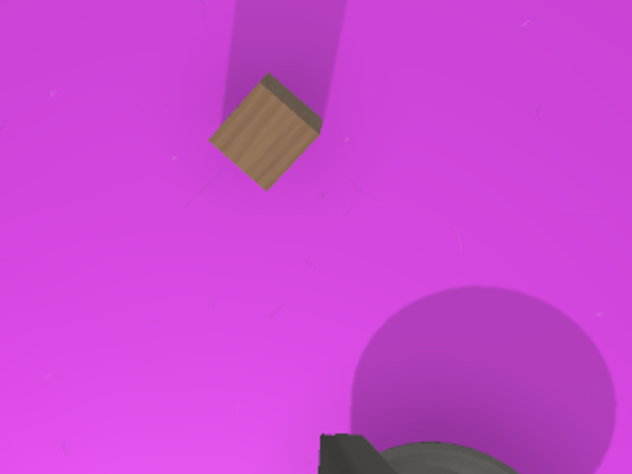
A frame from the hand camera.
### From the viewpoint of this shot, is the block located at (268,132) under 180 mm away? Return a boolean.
False

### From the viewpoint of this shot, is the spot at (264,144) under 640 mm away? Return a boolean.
True

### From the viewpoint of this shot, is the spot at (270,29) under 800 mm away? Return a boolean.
True

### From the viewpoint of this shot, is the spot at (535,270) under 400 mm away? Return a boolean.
False

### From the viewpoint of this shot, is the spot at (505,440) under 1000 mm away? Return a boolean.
True

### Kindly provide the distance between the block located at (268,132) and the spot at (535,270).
13.1 cm.

